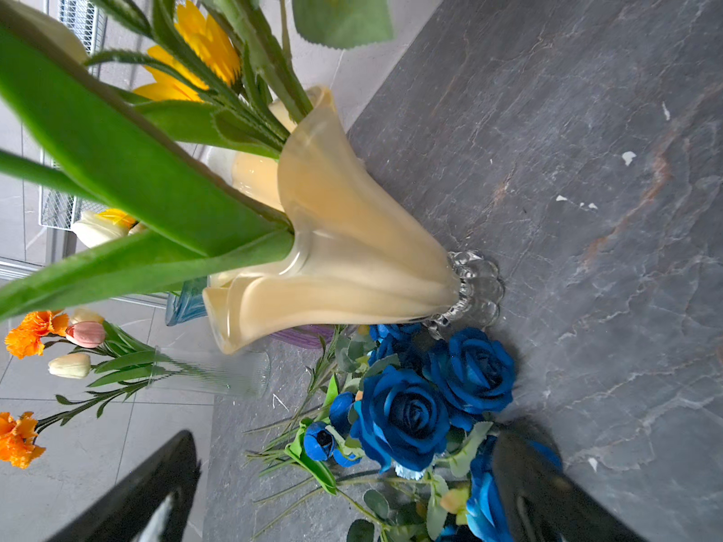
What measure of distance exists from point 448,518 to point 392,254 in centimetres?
19.3

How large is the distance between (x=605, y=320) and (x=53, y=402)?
3.323ft

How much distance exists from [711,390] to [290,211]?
0.250m

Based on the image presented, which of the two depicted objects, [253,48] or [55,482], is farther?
[55,482]

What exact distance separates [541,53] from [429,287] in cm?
26.4

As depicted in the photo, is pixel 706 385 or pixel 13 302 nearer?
pixel 13 302

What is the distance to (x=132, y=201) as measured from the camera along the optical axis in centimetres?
7.6

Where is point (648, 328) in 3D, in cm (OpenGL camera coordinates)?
(18.7, -3.5, -20.4)

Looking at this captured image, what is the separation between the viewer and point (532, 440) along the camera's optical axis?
23.7 cm

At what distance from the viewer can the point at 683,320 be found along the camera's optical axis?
19.4 cm

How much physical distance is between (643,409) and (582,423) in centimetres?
3.6

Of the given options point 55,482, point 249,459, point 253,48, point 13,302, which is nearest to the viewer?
point 13,302

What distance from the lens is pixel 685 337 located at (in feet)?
0.627

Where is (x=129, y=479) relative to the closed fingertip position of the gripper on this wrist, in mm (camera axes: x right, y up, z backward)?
(-52, 5, 26)

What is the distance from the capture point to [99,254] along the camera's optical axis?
0.086 metres

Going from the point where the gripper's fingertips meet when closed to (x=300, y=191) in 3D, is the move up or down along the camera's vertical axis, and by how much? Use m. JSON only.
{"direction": "up", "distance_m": 0.084}

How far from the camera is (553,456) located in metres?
0.218

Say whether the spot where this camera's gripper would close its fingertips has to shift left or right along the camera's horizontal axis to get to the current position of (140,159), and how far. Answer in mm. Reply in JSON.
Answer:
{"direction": "left", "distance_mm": 52}

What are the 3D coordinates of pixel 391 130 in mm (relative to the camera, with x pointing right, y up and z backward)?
(45, 205, -476)

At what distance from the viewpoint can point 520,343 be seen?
260 millimetres

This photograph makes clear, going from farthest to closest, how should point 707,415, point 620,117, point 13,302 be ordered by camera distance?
point 620,117
point 707,415
point 13,302

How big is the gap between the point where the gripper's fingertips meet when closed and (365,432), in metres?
0.132

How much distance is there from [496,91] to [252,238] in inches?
13.63

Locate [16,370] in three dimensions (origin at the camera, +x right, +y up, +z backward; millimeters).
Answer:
(-776, -208, -651)

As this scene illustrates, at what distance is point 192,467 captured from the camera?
0.086m

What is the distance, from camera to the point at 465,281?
0.977 ft

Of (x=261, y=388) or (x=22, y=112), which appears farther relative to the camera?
(x=261, y=388)
